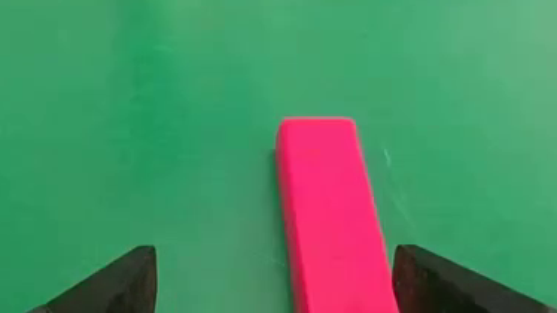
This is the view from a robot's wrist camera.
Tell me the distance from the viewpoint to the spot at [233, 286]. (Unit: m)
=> 0.138 m
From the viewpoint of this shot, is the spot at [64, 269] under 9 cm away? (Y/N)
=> N
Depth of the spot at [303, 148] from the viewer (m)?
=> 0.151 m
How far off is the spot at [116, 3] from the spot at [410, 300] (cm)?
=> 17.0 cm
